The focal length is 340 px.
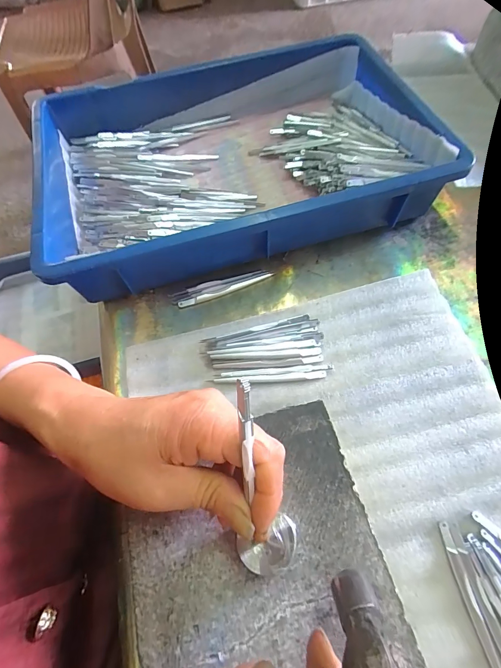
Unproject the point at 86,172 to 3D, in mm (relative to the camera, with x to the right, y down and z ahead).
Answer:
(-208, -205, 437)

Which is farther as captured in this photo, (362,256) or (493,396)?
(362,256)

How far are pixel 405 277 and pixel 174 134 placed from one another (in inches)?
14.22

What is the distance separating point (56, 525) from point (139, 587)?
6.3 centimetres

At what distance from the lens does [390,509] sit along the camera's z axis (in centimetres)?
26.6

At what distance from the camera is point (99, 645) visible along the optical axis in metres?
0.255

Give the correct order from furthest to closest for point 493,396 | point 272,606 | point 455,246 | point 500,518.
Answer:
point 455,246 > point 493,396 > point 500,518 > point 272,606

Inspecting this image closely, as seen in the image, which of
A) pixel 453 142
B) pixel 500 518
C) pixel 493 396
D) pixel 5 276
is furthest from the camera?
pixel 5 276

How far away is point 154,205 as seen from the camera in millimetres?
407

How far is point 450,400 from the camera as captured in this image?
0.302 m

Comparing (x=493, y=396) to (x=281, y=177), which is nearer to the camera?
(x=493, y=396)

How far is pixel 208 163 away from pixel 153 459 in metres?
0.405

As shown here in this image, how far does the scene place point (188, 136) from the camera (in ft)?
1.580

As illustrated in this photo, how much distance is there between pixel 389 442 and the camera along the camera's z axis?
0.946 feet

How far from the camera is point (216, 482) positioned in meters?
0.183

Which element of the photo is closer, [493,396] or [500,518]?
[500,518]

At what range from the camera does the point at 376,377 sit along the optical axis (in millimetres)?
315

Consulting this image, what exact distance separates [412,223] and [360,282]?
0.366ft

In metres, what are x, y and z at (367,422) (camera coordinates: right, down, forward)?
(0.101, 0.077, 0.297)

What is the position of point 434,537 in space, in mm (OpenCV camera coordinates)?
(136, 151, 256)

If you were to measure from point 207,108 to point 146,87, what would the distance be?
80 millimetres

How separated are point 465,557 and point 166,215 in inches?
16.04

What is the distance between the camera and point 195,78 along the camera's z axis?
439mm
